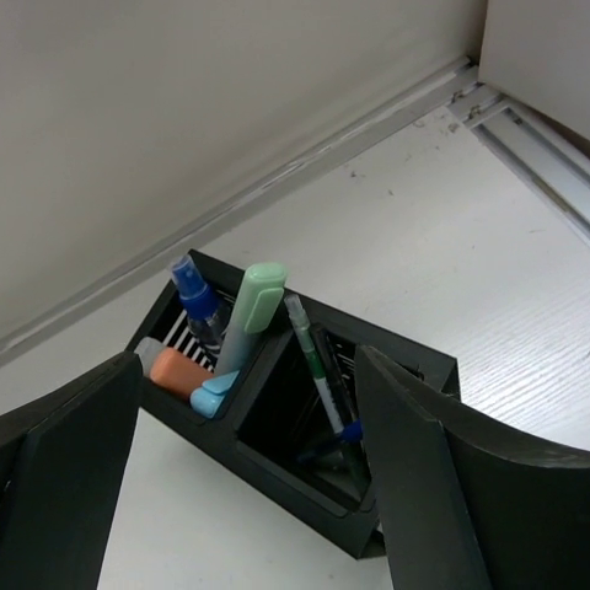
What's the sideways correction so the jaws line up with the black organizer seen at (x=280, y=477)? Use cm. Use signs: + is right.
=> 1.4
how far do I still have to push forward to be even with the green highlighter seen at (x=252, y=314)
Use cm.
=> 8.2
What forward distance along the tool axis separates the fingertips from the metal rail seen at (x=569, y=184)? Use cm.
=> 25.3
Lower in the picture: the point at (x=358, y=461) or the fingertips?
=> the point at (x=358, y=461)
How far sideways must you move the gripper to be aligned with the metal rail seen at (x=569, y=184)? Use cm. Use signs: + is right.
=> 26.5
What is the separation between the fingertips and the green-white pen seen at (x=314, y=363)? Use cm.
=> 13.3
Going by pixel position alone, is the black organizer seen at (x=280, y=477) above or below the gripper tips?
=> below
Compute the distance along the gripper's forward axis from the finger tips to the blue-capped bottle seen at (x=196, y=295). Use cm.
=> 12.0
